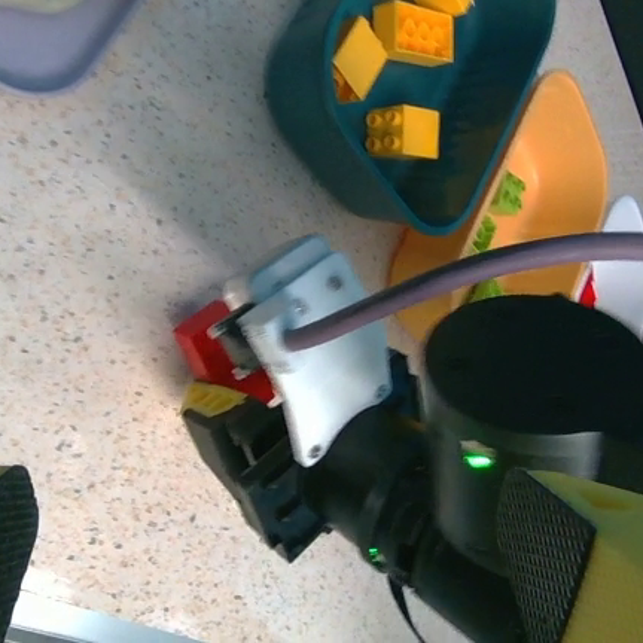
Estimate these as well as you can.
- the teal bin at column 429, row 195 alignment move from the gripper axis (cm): 10.9 to the right, 5.3 down
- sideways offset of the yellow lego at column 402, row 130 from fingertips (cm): 8.6 to the right
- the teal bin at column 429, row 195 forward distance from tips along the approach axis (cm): 31.5
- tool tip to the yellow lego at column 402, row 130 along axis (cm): 31.4
